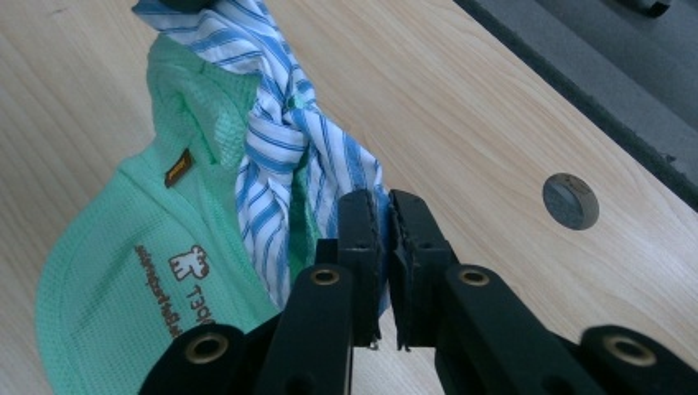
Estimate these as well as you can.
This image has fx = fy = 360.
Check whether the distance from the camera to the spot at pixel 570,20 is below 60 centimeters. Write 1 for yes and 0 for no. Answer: 0
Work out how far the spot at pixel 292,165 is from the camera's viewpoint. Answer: Looks like 9.7 centimeters.
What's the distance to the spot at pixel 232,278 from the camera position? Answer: Maybe 20.8 centimeters.
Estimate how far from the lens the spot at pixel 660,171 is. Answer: Looks like 100.1 centimeters.
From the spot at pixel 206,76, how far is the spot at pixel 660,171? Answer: They're about 128.2 centimeters apart.
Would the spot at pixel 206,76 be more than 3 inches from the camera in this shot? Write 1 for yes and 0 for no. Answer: 1
